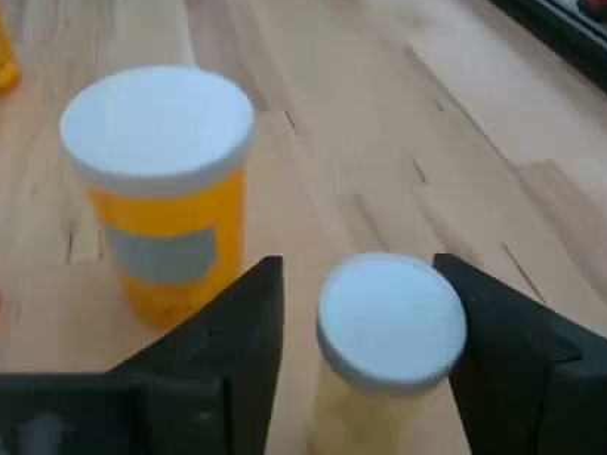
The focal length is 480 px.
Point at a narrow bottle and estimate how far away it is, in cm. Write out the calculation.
Position in the image: (391, 320)
Edge pixels: (321, 352), (454, 361)
Size in the image = √((454 - 321)² + (361 - 352)²) = 133 px
Real size ≈ 2.3 cm
Distance = focal length · real size / size in the image = 480 · 2.3 / 133 = 8.3 cm
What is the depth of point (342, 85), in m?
0.262
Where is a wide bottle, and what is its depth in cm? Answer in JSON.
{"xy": [157, 144], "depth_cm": 11.1}
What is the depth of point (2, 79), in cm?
22.8
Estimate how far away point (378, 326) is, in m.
0.085
